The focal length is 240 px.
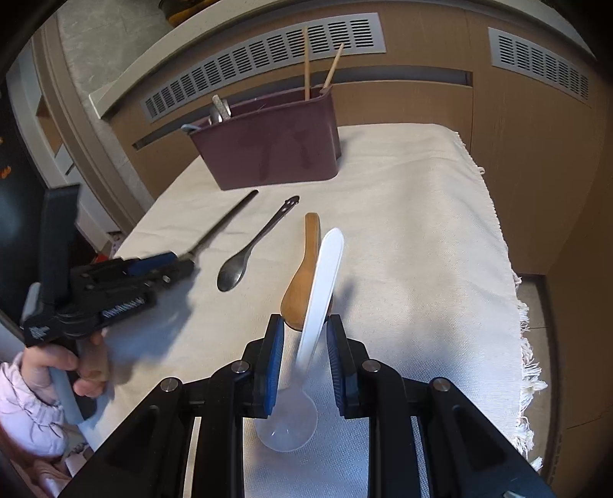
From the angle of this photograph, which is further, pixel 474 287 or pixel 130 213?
pixel 130 213

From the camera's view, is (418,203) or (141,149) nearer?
(418,203)

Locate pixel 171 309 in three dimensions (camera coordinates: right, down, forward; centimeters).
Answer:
(-13.1, 4.9, 20.2)

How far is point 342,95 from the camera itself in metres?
0.342

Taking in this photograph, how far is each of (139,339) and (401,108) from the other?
1.652ft

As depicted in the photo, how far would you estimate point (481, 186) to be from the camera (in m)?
0.201

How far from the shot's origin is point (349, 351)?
86 mm

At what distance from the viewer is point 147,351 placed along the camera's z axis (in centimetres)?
17.5

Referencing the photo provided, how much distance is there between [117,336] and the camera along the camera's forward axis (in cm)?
19.5

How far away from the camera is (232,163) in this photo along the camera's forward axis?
0.917ft

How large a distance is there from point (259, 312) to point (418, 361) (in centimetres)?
12.0

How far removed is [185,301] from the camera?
0.204m

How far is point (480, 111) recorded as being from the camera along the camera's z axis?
267mm

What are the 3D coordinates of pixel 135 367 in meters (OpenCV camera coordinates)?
(-0.161, 0.103, 0.164)

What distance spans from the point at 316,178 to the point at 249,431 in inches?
10.41

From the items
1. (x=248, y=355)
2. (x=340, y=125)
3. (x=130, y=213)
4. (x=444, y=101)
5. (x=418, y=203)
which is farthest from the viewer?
(x=130, y=213)

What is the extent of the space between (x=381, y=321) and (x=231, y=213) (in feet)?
0.710
